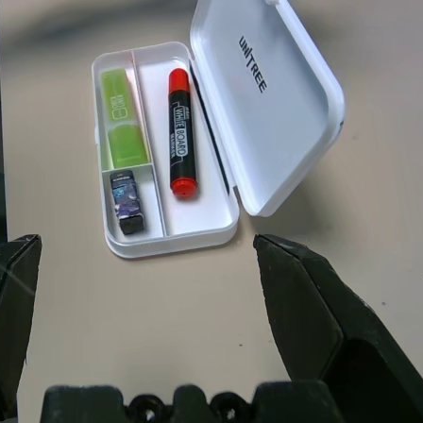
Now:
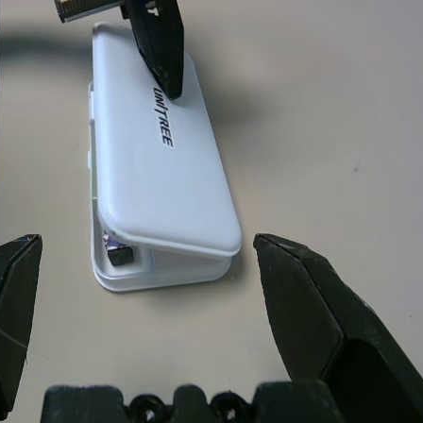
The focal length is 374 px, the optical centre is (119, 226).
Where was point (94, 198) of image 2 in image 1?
[104, 172]
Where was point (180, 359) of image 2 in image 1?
[193, 317]
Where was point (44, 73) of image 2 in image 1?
[46, 55]
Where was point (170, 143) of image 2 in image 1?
moved
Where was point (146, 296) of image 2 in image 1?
[158, 262]
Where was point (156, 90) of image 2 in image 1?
moved
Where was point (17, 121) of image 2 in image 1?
[22, 103]
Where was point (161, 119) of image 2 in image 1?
moved
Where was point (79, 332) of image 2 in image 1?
[96, 297]
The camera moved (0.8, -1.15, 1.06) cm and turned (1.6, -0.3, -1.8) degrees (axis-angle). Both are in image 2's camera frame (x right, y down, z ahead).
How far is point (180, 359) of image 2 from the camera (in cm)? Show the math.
In image 1: (193, 317)
Lens distortion: small
With the camera's turn undone = (193, 317) rotated by (-1.6, 0.3, 1.8) degrees = (193, 331)
Parallax in y = 331 - 359 = -28 px
Pixels from centre = 331 - 226 = 105 px
Depth = (focal length * move down - pixels from centre * move ahead) / parallax = (374 * (-1.15) - 105 * 1.06) / (-28) = (-430.1 - 111.3) / (-28) = -541.4 / (-28) = 19.3 cm
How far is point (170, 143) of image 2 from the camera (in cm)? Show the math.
In image 1: it moved, so can't triangulate
Estimated depth ~ 22.3 cm
